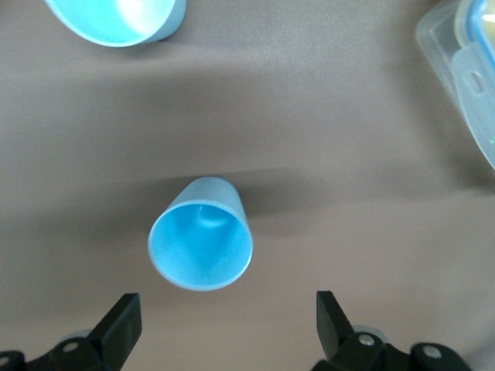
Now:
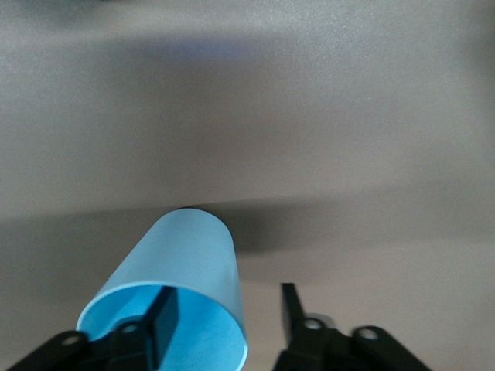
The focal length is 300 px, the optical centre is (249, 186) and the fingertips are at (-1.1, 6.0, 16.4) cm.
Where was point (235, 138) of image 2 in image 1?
[241, 128]
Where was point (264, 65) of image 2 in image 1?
[261, 80]
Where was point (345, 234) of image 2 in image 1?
[318, 196]
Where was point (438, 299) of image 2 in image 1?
[389, 245]
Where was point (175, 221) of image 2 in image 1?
[202, 181]
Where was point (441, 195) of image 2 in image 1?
[382, 166]
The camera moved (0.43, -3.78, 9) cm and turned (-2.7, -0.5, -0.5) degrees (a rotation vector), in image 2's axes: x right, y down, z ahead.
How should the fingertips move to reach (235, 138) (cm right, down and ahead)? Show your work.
Same point in image 1: (241, 128)
Lens distortion: small
Corrected for the turn = (241, 128) rotated by (2.7, 0.5, 0.5) degrees = (244, 113)
Disparity in y = 113 - 138 = -25 px
Pixels from centre = 113 - 186 = -73 px
Depth = (focal length * move down - pixels from centre * move ahead) / disparity = (300 * (-3.78) - (-73) * 9) / (-25) = (-1134 - (-657)) / (-25) = -477 / (-25) = 19.1 cm
Right of the camera = (x - centre x) * depth / focal length = (235 - 249) * 19.1 / 300 = -0.9 cm
Down from the camera = (y - centre y) * depth / focal length = (138 - 186) * 19.1 / 300 = -3.1 cm
From the fingertips = (right, down, depth) - fingertips = (-0.9, -3.1, 19.1) - (-1.1, 6.0, 16.4) = (0.2, -9.1, 2.7) cm
If I closed now, would that point be between the fingertips? no
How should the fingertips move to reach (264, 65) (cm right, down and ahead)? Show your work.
Same point in image 1: (261, 80)
Lens distortion: small
Corrected for the turn = (261, 80) rotated by (2.7, 0.5, 0.5) degrees = (265, 64)
Disparity in x = 265 - 264 = 1 px, too small to triangulate
Estimated depth ~ 16.5 cm
Right of the camera = (x - centre x) * depth / focal length = (264 - 249) * 16.5 / 300 = 0.8 cm
Down from the camera = (y - centre y) * depth / focal length = (65 - 186) * 16.5 / 300 = -6.7 cm
From the fingertips = (right, down, depth) - fingertips = (0.8, -6.7, 16.5) - (-1.1, 6.0, 16.4) = (1.9, -12.7, 0.1) cm
If I closed now, would that point be between the fingertips? no
